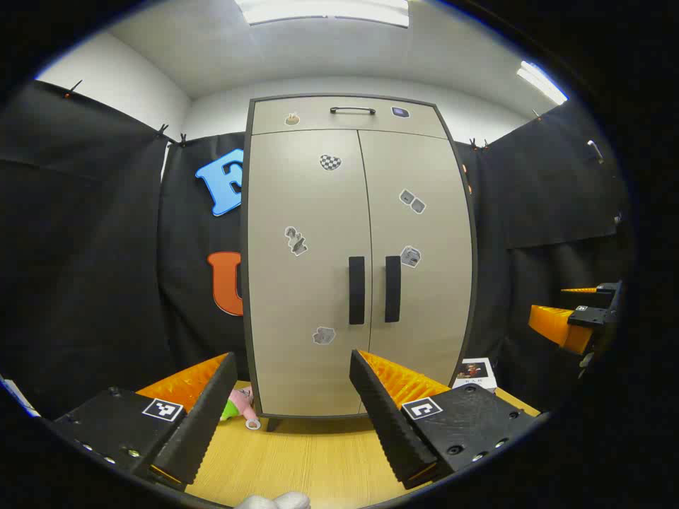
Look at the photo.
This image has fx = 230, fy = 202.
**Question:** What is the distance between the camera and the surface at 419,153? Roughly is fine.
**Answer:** 47 cm

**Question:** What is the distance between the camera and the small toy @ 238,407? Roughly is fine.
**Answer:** 48 cm

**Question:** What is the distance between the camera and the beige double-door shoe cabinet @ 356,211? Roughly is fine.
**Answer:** 45 cm

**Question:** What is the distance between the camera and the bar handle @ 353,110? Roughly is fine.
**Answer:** 46 cm

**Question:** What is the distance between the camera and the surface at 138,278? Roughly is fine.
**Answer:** 62 cm

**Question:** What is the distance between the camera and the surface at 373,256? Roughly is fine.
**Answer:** 45 cm

